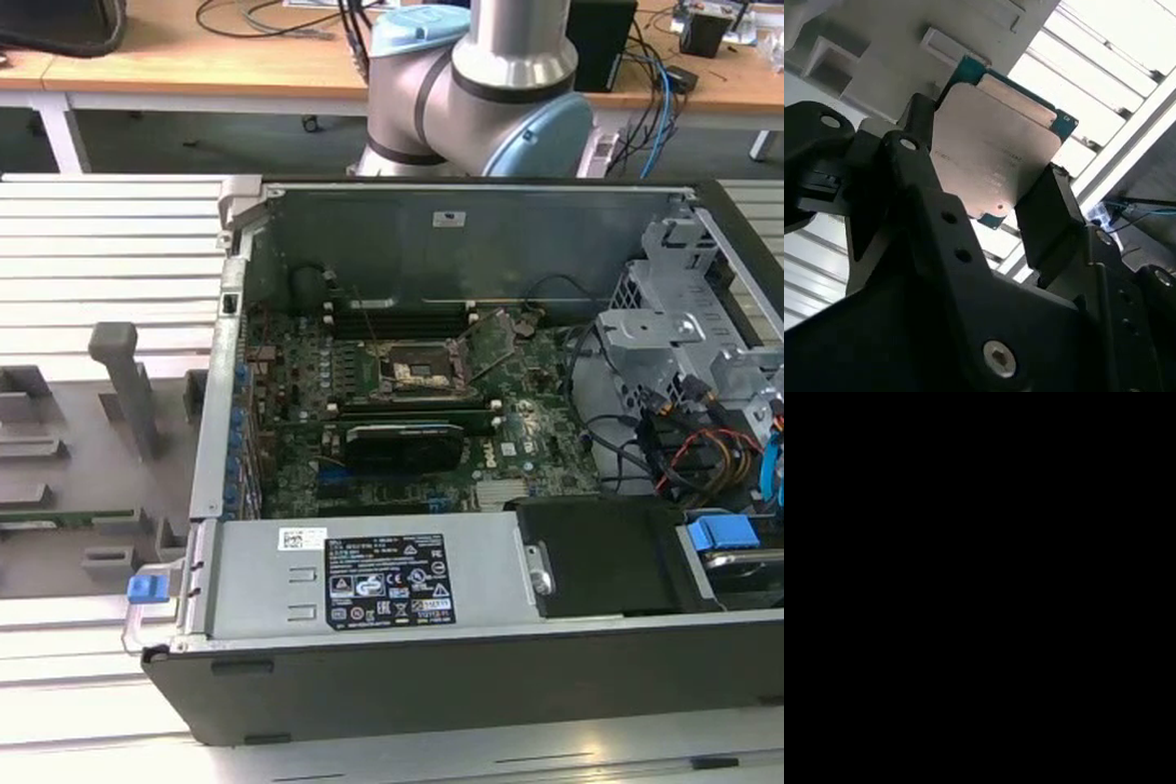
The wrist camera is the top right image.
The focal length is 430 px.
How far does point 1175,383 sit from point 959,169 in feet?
0.280

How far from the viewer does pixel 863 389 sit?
58mm

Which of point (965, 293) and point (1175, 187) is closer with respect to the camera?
point (965, 293)

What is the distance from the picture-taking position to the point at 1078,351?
0.082 metres

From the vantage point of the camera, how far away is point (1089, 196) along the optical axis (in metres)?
0.426

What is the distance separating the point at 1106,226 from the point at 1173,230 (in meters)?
0.256

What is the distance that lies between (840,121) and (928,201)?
3.7 centimetres

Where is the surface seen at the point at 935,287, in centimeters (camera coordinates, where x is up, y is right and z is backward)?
(-1.5, -0.7, -7.1)

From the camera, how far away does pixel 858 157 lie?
104 mm

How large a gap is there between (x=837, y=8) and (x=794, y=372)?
1.051 ft

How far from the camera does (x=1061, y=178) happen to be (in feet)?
0.471

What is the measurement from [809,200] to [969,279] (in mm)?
48

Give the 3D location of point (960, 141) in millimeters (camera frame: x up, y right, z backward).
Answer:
(18, -7, -140)

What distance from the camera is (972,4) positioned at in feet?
1.018

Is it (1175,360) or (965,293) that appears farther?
(1175,360)

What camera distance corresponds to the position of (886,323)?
6.9 cm

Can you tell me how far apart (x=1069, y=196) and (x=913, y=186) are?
0.063m

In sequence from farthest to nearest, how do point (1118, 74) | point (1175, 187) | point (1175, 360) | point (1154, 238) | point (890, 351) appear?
point (1154, 238) > point (1175, 187) > point (1118, 74) > point (1175, 360) > point (890, 351)

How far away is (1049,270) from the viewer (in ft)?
0.412

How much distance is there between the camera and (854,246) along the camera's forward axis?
0.339 ft

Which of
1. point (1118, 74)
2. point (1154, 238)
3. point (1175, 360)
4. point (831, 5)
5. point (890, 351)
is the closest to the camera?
point (890, 351)

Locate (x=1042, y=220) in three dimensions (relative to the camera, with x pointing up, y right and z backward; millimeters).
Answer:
(-8, 20, -139)

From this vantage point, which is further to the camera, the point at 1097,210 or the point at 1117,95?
the point at 1097,210
